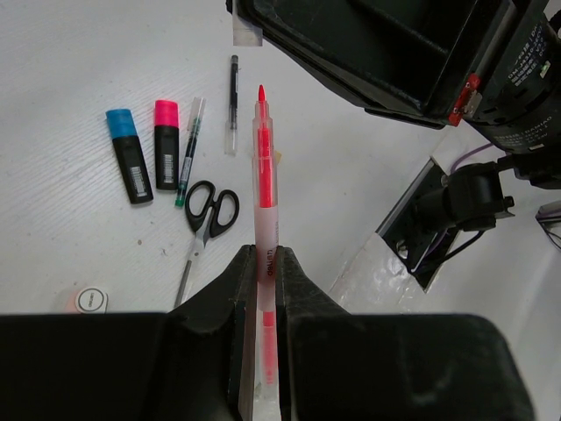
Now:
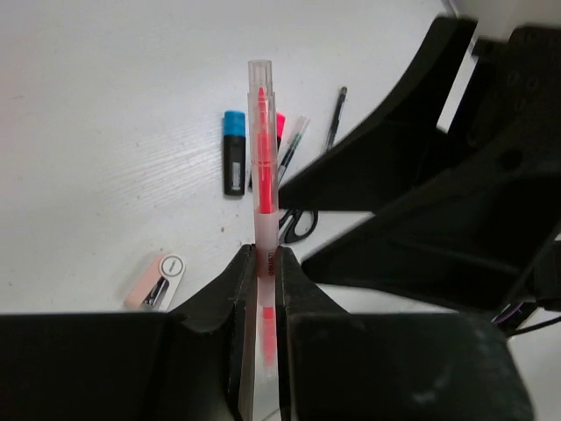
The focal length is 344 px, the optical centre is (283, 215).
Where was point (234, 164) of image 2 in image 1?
[133, 169]
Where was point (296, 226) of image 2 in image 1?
[219, 217]
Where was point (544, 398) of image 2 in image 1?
[477, 304]
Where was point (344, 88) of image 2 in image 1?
[235, 56]
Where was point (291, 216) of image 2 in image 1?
[210, 207]
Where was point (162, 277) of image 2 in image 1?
hidden
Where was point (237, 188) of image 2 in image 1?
[144, 193]
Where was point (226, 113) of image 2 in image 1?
[108, 113]
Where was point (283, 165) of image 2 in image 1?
[188, 156]
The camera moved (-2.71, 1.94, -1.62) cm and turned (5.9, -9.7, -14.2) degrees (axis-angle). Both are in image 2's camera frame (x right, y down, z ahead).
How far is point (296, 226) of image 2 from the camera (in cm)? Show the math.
In image 1: (219, 217)
Lens distortion: small
Corrected for the turn = (219, 217) rotated by (-5.9, 9.7, 14.2) degrees = (274, 243)
Parallax in x = 274 - 296 = -22 px
Pixels from centre = 274 - 283 = -9 px
Depth = (focal length * move right - pixels from centre * move ahead) / parallax = (344 * (-2.71) - (-9) * (-1.62)) / (-22) = (-932.24 - 14.58) / (-22) = -946.82 / (-22) = 43.0 cm
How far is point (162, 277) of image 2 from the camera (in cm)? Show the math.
In image 1: hidden, so can't triangulate
Estimated depth ~ 34.4 cm
